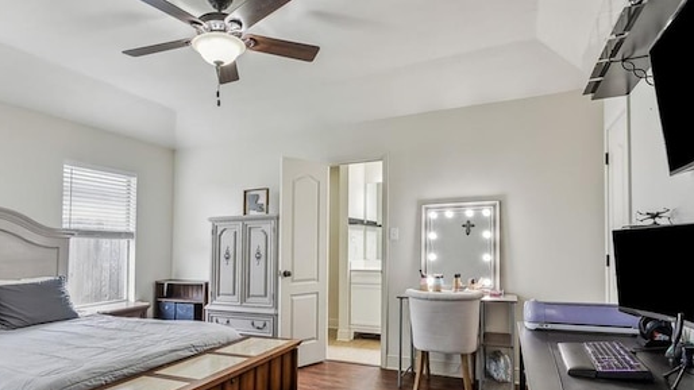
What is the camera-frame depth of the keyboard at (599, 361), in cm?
139.7
